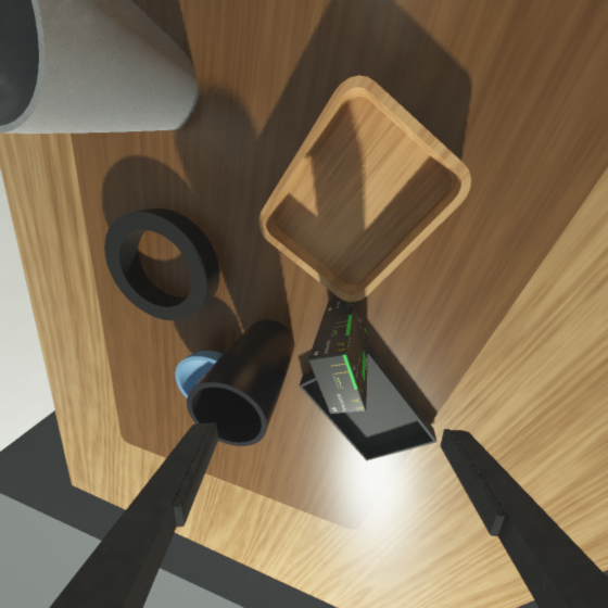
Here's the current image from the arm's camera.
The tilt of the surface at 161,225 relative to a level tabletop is 1°.
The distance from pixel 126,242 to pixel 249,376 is 17.8 cm.
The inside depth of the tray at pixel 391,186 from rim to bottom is 2.3 cm.
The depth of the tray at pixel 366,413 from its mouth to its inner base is 1.4 cm.
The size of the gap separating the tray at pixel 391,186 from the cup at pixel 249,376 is 7.2 cm.
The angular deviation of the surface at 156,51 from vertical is 8°.
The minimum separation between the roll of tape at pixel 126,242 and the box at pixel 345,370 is 11.0 cm.
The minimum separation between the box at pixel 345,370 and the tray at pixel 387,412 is 0.5 cm.
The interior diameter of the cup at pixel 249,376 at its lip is 5.6 cm.
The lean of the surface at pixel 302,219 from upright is 90°.
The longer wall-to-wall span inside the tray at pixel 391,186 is 10.9 cm.
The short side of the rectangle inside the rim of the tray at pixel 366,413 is 8.0 cm.
